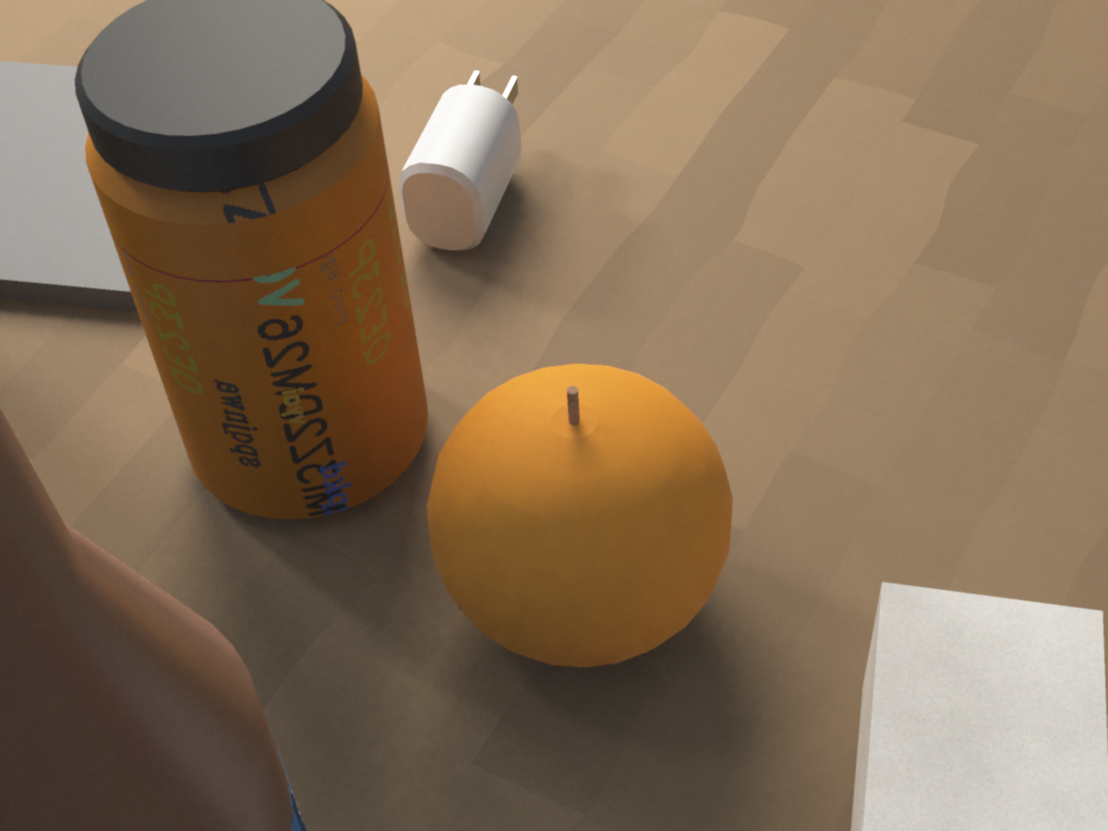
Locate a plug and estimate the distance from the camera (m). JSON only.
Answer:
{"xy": [461, 165], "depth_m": 0.457}

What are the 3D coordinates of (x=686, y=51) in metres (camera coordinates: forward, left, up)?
(0.544, -0.046, 0.127)

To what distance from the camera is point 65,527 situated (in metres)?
0.182

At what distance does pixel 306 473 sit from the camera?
39.3 centimetres

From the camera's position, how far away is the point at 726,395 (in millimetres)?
436

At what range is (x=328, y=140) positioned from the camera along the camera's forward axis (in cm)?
33.3

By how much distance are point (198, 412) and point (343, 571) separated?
2.20 inches

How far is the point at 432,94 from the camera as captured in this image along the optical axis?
21.05 inches

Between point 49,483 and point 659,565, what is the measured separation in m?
0.184

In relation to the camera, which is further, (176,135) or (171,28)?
(171,28)

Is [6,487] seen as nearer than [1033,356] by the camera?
Yes

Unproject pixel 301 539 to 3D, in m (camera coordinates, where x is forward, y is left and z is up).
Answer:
(0.409, 0.066, -0.033)

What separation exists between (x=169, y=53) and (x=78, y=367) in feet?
0.474

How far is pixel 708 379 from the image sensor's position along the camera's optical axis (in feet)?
1.443

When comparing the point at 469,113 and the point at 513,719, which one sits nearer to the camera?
the point at 513,719

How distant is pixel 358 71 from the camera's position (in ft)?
1.123

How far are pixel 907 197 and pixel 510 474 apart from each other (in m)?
0.207

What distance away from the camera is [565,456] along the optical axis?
1.109ft
